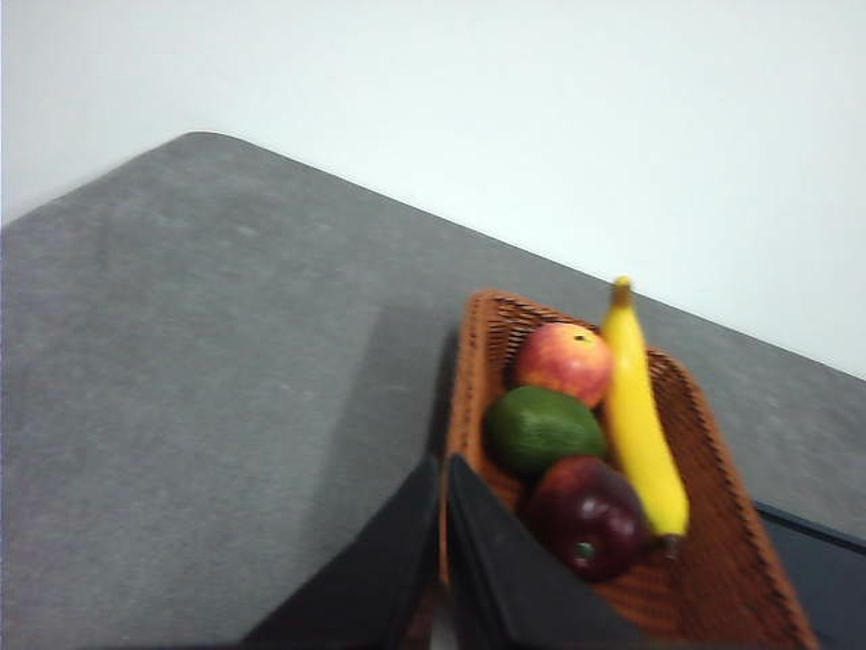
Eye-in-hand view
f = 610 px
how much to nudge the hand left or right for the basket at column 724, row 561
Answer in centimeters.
Right: 16.1 centimeters
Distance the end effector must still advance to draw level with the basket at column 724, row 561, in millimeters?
About 182 millimeters
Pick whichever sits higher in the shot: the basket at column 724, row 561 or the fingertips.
The fingertips
